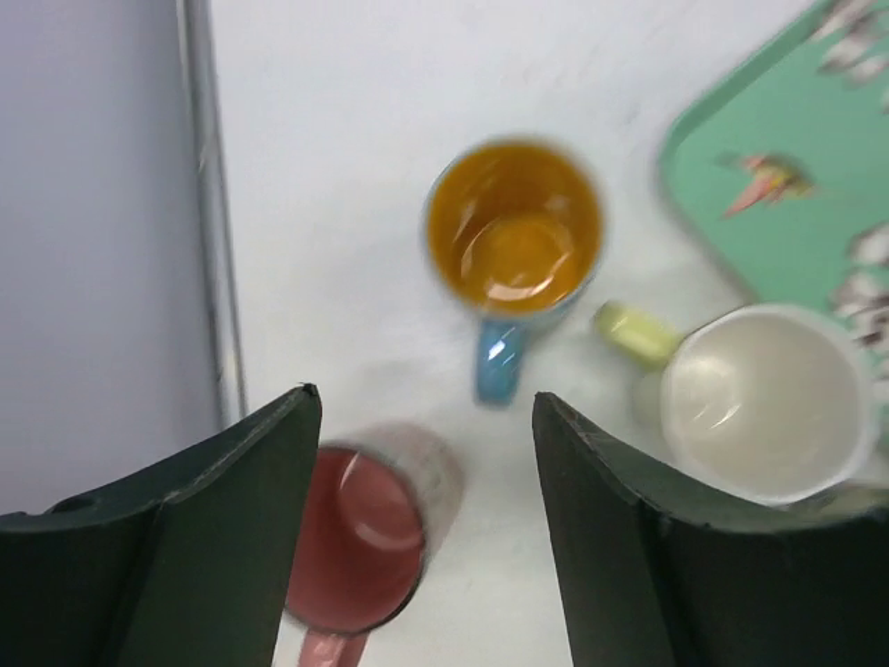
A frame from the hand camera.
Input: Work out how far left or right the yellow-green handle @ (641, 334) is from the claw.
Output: 9.4 cm right or so.
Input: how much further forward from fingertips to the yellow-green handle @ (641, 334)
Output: Estimated 7.9 cm.
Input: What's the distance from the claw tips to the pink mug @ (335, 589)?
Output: Estimated at 16.6 cm.
